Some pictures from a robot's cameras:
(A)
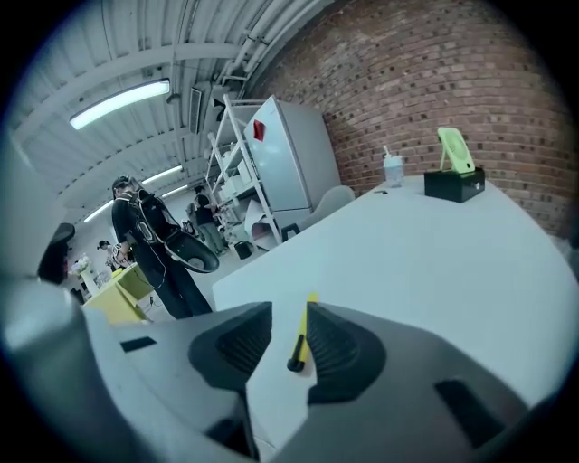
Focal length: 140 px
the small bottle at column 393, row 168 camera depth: 52 centimeters
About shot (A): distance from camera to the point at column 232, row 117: 104 centimeters
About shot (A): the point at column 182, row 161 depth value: 328 centimeters
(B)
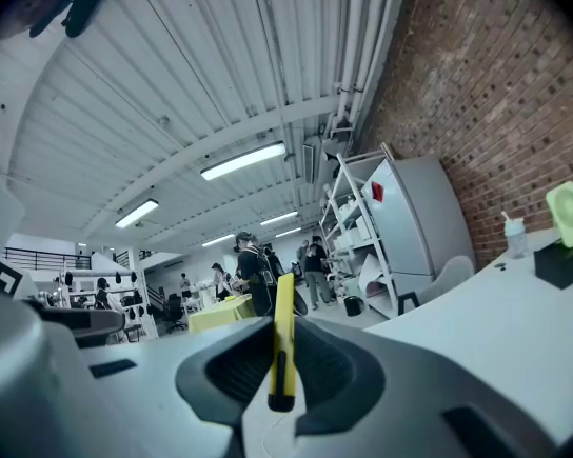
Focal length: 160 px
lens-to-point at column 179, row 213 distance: 354 centimeters
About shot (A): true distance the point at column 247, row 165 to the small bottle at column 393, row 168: 122 centimeters
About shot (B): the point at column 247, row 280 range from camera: 163 centimeters
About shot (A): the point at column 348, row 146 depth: 109 centimeters
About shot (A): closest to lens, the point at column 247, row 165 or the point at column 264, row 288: The point at column 264, row 288
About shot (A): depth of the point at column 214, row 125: 217 centimeters
